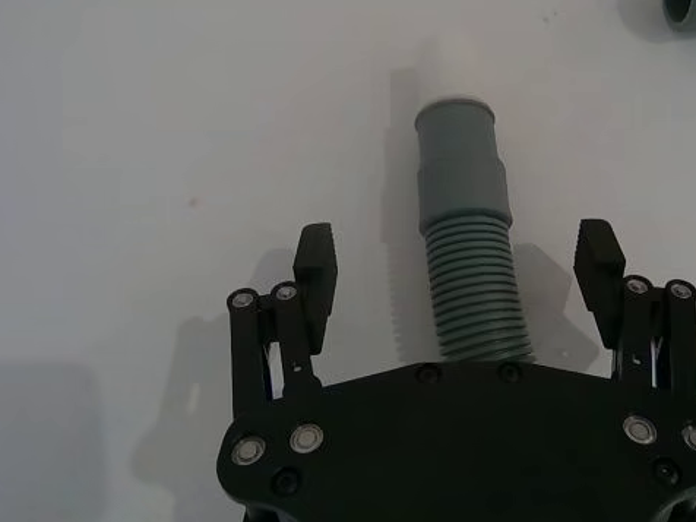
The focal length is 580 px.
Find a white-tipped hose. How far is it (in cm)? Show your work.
Location: (461, 174)
Endpoints: (420, 207), (506, 194)
Apparent span = √((506 - 420)² + (207 - 194)²) = 87 px
Actual span ≈ 2.1 cm
Depth = focal length · actual span / apparent span = 580 · 2.1 / 87 = 14.0 cm
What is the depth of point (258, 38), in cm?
16.9
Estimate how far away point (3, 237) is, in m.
0.134
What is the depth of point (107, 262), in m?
0.135
